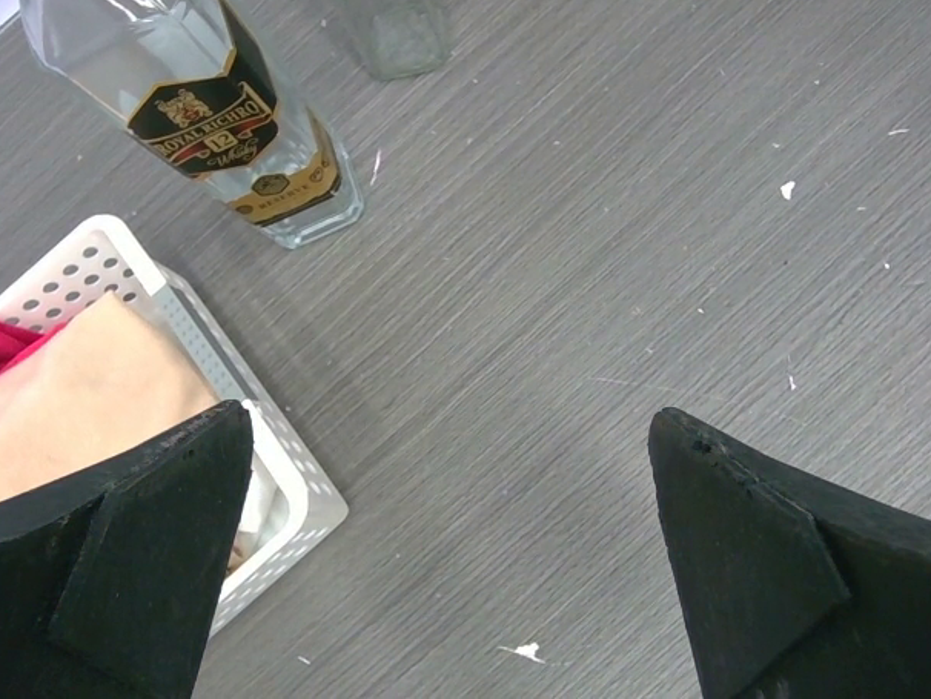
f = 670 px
Would the white basket at pixel (271, 440) remain out ahead of the end effector after it moves 12 cm forward? Answer yes or no. -> No
How much lateral travel brings the tool tip in line with the white basket at pixel (271, 440)? -> 8.3 cm left
Sideways, where's the whisky bottle at pixel (223, 115) compared to the fingertips? -> 10.0 cm left
